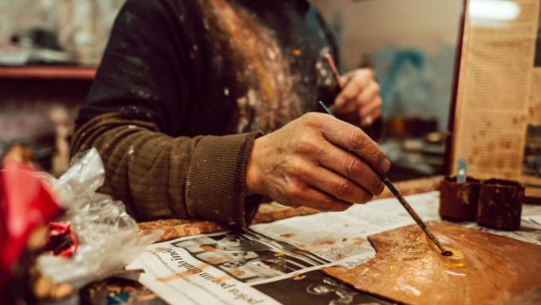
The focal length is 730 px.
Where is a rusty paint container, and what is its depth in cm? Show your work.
Position in the image: (500, 204)
Edges: (496, 229), (503, 180)
Size in pixels = √((503 − 496)² + (229 − 180)²) = 49 px
Actual size ≈ 5.0 cm
Distance from the camera = focal length × actual size / size in pixels = 730 × 5.0 / 49 = 74.5 cm
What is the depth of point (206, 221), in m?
0.70
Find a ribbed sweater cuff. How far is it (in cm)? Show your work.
Position in the image: (221, 180)
Edges: (221, 221), (222, 136)
Size in pixels = √((222 − 221)² + (221 − 136)²) = 85 px
Actual size ≈ 8.0 cm
Distance from the camera = focal length × actual size / size in pixels = 730 × 8.0 / 85 = 68.7 cm
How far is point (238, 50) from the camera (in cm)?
89.6
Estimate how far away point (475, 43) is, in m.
0.88
